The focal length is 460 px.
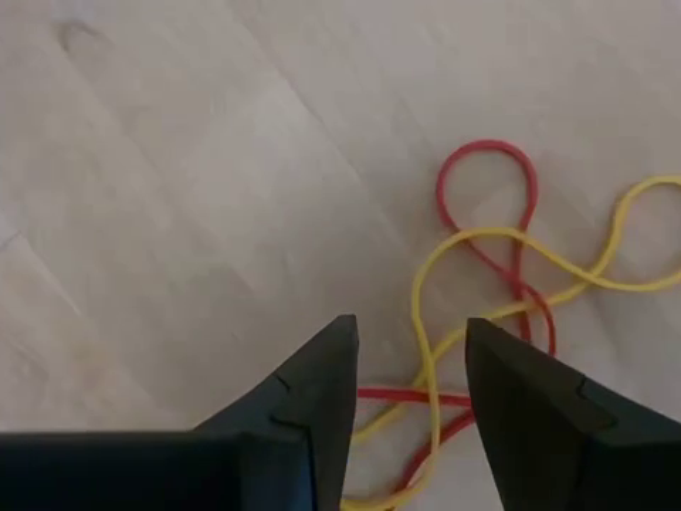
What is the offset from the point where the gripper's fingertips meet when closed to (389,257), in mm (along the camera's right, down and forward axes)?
(-3, -19, 28)

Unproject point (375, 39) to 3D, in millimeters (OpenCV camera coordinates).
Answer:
(10, -61, 130)

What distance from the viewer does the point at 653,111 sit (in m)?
0.12

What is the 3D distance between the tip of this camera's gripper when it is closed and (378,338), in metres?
0.03

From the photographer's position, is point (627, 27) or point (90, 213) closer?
point (627, 27)

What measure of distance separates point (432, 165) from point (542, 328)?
58 mm

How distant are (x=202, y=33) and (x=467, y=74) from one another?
0.08m

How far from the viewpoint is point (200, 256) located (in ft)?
0.47

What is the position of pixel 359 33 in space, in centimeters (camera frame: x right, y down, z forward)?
(0.6, -6.3, 13.0)

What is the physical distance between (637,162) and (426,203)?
0.06m

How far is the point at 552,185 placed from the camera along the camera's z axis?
12.8 centimetres

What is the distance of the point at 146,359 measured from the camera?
0.487 feet

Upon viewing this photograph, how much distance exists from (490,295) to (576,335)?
0.03 meters

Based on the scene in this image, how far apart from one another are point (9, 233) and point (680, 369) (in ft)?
0.69

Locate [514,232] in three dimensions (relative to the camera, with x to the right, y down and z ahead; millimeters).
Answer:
(50, -7, 129)

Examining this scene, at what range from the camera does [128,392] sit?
15.0 cm

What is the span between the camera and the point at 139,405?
0.493 feet

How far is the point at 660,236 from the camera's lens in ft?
0.41

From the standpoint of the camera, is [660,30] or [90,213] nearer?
[660,30]

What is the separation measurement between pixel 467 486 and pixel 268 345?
0.247 feet

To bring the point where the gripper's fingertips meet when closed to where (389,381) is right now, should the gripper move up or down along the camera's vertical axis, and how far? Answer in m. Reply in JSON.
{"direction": "down", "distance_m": 0.019}

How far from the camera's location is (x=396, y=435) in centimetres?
14.0

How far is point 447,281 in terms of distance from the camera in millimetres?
134

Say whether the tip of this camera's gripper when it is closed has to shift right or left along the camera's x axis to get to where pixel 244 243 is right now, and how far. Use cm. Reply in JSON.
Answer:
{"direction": "left", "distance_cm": 4.6}
